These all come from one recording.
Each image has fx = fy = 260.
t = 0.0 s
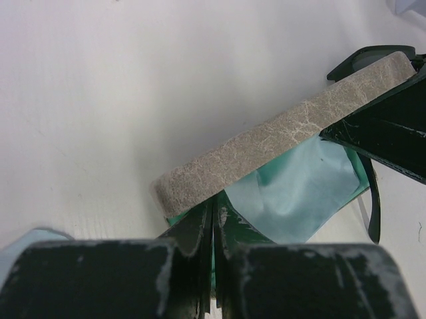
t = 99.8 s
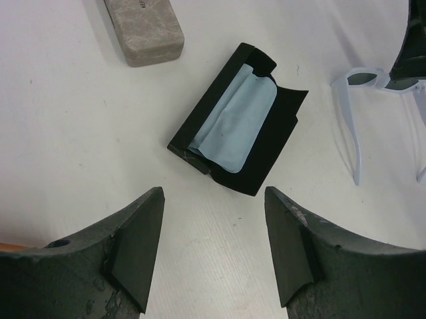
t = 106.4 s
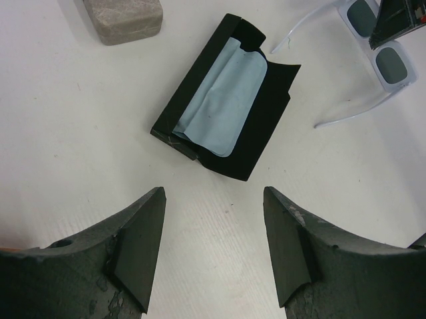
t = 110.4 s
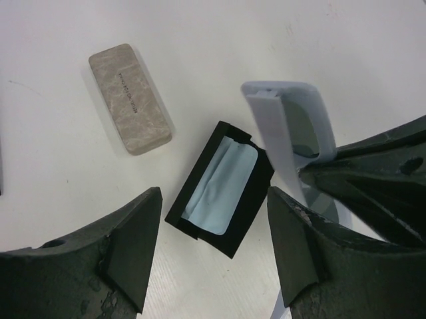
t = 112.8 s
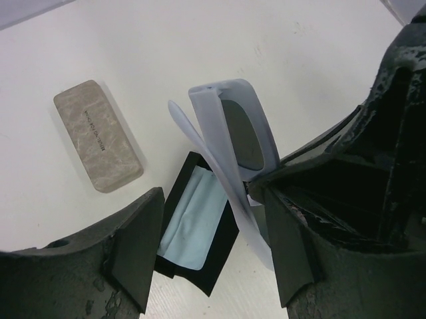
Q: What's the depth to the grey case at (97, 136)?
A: 36 cm
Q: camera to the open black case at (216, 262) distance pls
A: 33 cm
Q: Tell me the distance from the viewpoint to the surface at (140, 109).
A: 41 cm
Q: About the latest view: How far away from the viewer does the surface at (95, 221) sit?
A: 36 cm
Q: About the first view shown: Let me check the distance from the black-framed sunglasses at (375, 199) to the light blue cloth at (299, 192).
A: 8 cm
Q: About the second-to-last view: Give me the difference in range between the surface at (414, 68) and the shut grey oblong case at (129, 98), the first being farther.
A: 8 cm
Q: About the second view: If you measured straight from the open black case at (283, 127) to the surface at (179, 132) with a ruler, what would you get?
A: 12 cm
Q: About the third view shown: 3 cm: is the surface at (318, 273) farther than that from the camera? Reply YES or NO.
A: YES
